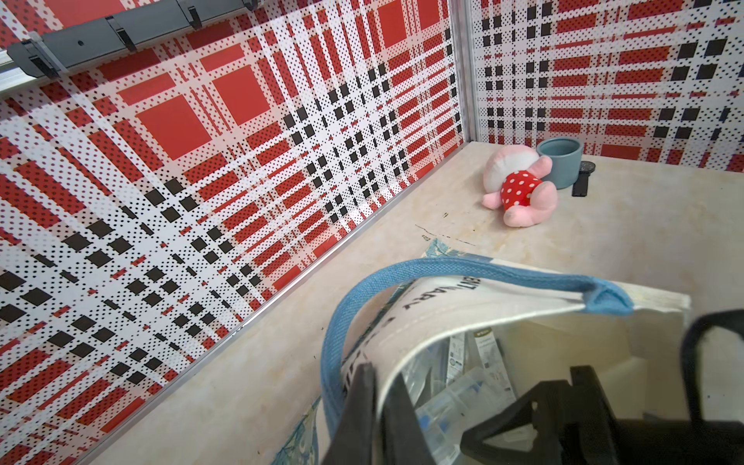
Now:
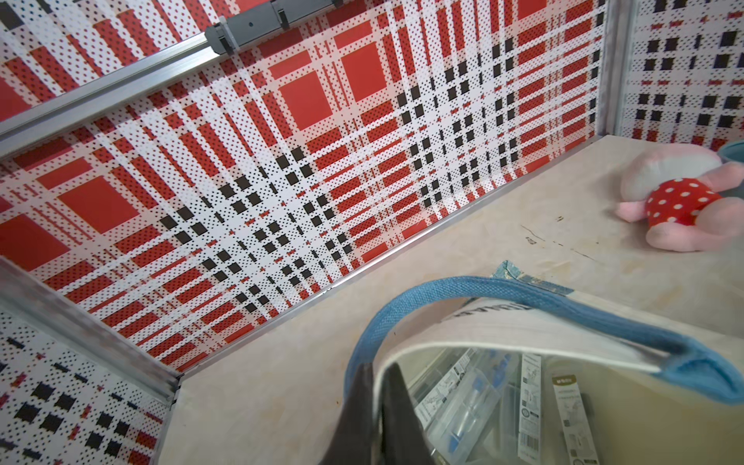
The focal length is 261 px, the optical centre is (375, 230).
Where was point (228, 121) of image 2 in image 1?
[66, 156]
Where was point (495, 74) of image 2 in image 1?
[375, 95]
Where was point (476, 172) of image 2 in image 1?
[374, 183]
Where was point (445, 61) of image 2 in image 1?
[327, 83]
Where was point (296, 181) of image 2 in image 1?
[177, 217]
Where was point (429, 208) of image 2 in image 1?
[337, 223]
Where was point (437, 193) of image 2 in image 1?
[342, 207]
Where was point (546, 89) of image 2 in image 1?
[419, 106]
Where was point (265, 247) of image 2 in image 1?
[146, 299]
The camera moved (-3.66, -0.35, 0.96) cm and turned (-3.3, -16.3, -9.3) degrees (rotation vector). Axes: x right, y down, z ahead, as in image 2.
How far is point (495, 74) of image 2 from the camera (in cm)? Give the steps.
Same point in image 1: (375, 95)
Lens distortion: small, but non-square pixels can throw off triangulation
Depth: about 55.7 cm
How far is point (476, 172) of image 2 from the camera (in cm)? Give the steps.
Same point in image 1: (374, 183)
Lens distortion: small
Without the rotation = (374, 183) rotated by (3.3, 16.3, 9.3) degrees = (460, 172)
Disparity in x = 460 - 476 = -16 px
Pixels from centre = 460 - 375 = 85 px
Depth = (focal length * move right - pixels from centre * move ahead) / disparity = (261 * (-3.66) - 85 * 0.96) / (-16) = (-955.26 - 81.6) / (-16) = -1036.86 / (-16) = 64.8 cm
